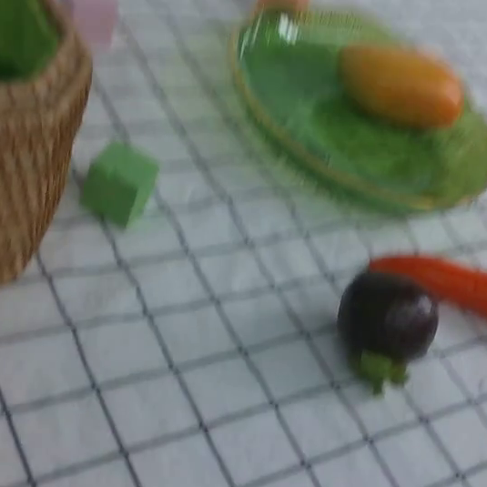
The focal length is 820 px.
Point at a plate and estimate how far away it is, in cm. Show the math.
Pixel: (400, 169)
Edges: (252, 16), (459, 204)
Apparent span = sqrt((459 - 252)^2 + (204 - 16)^2) = 280 px
Actual span ≈ 24.3 cm
Depth = focal length * actual span / apparent span = 820 * 24.3 / 280 = 71.2 cm
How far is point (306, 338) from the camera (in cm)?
52.5
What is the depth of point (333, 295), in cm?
56.1
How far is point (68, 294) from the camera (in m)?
0.484
